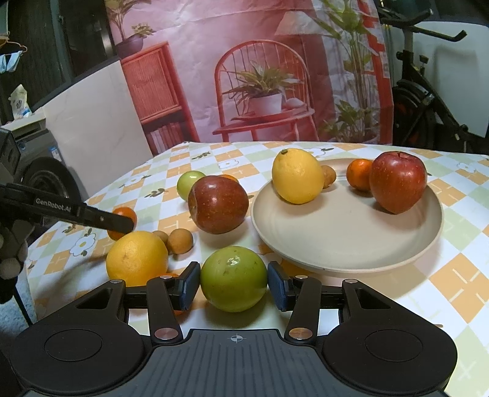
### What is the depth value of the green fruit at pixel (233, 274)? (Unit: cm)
about 12.6 cm

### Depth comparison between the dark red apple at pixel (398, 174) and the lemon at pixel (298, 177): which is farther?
the lemon

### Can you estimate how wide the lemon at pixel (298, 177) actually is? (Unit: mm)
about 55 mm

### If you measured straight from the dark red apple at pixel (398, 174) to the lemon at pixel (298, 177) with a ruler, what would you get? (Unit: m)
about 0.100 m

